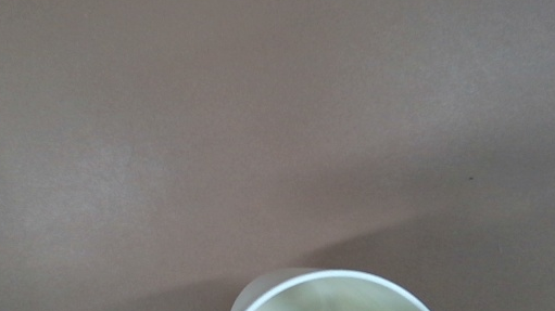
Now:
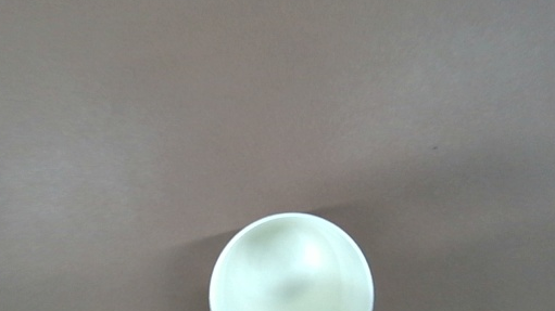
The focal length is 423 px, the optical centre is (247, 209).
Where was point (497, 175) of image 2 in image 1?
[540, 203]
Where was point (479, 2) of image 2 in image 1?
[515, 20]
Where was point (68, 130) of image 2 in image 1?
[86, 172]
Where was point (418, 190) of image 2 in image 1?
[455, 222]
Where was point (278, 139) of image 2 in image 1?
[304, 174]
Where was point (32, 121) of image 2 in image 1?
[48, 164]
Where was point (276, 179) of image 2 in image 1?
[303, 216]
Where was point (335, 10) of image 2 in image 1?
[360, 36]
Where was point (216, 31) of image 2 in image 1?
[236, 64]
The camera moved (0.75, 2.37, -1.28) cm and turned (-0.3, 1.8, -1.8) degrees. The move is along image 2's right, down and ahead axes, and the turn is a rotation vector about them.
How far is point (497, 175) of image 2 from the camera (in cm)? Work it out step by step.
In image 1: (540, 203)
Lens distortion: small
Corrected for the turn = (540, 203) rotated by (0.3, -1.8, 1.8) degrees = (521, 210)
Shift in y = 210 - 175 = 35 px
Pixels from centre = 210 - 209 = 1 px
Depth = (focal length × move down - pixels from centre × move ahead) / shift = (423 × 2.37 - 1 × (-1.28)) / 35 = (1002.51 - (-1.28)) / 35 = 1003.79 / 35 = 28.7 cm
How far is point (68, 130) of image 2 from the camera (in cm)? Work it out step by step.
In image 1: (86, 172)
Lens distortion: small
Corrected for the turn = (86, 172) rotated by (0.3, -1.8, 1.8) degrees = (72, 164)
Shift in y = 164 - 130 = 34 px
Pixels from centre = 164 - 209 = -45 px
Depth = (focal length × move down - pixels from centre × move ahead) / shift = (423 × 2.37 - (-45) × (-1.28)) / 34 = (1002.51 - 57.6) / 34 = 944.91 / 34 = 27.8 cm
